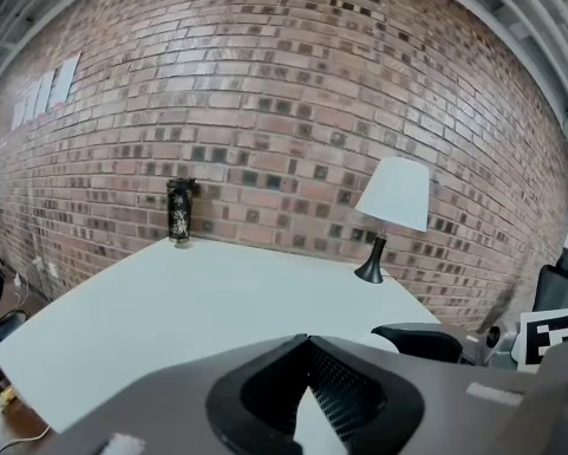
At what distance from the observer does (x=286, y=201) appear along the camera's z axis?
0.597 m

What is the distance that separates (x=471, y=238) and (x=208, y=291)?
1.092 metres

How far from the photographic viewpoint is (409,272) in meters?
0.634

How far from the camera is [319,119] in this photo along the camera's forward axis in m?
0.542

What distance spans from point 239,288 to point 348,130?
58.0cm

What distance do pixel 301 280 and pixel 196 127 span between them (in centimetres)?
60.2

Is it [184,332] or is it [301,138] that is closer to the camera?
[184,332]

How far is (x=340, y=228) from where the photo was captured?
1.998 ft

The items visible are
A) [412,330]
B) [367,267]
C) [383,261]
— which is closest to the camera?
[412,330]

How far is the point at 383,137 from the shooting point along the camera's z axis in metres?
0.541

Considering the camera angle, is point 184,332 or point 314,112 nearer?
point 184,332

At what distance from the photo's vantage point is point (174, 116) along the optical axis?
1.804 feet

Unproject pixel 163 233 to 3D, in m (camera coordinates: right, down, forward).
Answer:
(-0.462, 0.013, 0.632)

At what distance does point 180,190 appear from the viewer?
1.660 feet

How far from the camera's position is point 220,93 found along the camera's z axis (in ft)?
1.750

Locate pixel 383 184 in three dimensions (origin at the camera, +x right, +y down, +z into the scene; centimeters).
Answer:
(25.6, -11.8, 42.3)

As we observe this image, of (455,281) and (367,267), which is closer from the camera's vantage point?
(367,267)

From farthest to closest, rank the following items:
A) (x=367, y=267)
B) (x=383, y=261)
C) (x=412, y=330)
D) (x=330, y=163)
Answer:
(x=383, y=261) → (x=330, y=163) → (x=367, y=267) → (x=412, y=330)

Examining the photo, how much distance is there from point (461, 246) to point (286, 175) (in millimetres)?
859

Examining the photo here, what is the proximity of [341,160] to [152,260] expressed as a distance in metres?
0.627

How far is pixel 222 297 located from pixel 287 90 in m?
0.632

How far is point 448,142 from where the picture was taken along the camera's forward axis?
52.3cm

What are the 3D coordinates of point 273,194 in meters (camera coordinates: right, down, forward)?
(-0.036, -0.110, 0.594)
